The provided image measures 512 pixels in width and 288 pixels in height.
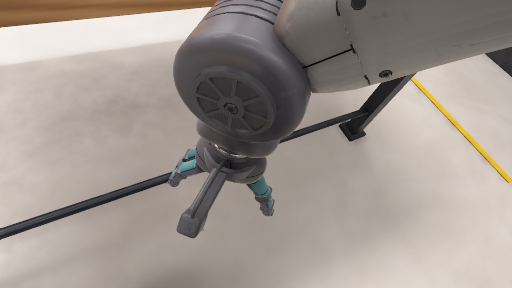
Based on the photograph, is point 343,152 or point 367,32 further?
point 343,152

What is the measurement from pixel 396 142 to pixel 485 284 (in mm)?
680

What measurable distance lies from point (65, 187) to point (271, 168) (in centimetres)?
77.4

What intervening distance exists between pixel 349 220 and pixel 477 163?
2.879 ft

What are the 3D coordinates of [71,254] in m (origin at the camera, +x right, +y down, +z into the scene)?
(-0.587, 0.351, 0.861)

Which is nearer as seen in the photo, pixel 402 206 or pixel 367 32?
pixel 367 32

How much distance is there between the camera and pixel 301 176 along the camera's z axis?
117.9 cm

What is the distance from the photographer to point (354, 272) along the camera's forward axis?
1008 mm

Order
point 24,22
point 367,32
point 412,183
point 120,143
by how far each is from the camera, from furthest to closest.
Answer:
point 412,183 → point 120,143 → point 24,22 → point 367,32

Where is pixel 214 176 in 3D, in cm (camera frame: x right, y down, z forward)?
(-2.6, 2.1, 17.1)

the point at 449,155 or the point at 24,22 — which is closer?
the point at 24,22

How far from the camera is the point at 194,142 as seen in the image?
3.809ft

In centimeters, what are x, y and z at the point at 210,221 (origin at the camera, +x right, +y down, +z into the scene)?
(-16.8, 28.7, 100.1)

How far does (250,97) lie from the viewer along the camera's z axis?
4.21 inches

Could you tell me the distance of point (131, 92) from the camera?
1231mm

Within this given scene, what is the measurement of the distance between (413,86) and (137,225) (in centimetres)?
169.3

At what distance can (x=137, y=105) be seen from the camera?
3.941 ft

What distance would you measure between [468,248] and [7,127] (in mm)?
1930

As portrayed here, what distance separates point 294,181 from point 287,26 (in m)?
1.10

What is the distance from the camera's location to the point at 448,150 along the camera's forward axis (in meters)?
1.44

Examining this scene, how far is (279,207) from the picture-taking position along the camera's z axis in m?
1.08

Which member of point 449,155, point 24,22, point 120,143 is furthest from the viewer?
point 449,155

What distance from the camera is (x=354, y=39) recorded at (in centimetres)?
8.6
